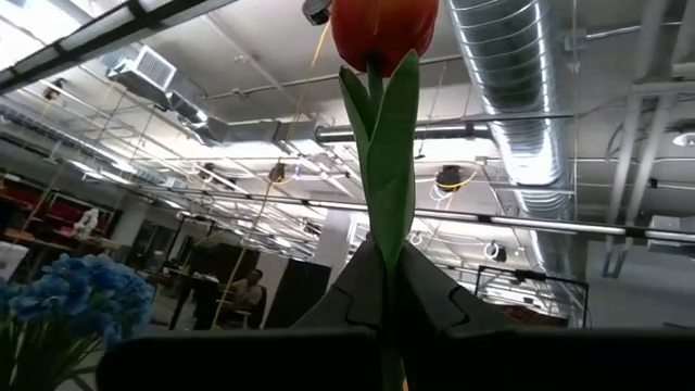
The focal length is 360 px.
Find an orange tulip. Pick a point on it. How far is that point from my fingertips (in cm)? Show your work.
Where the fingertips would meet: pixel (386, 257), depth ≈ 10.9 cm
Orange tulip: pixel (382, 26), depth ≈ 10.7 cm
Ahead = object depth - fingertip depth = 10.7 - 10.9 = -0.2 cm
Right of the fingertips ≈ -0.1 cm
Down from the fingertips ≈ -7.0 cm
Total distance = √(ahead² + right² + down²) = √((-0.2)² + (-0.1)² + (-7.0)²) = 7.0 cm
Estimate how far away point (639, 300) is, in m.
4.543
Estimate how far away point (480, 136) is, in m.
3.090
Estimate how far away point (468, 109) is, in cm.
333.9
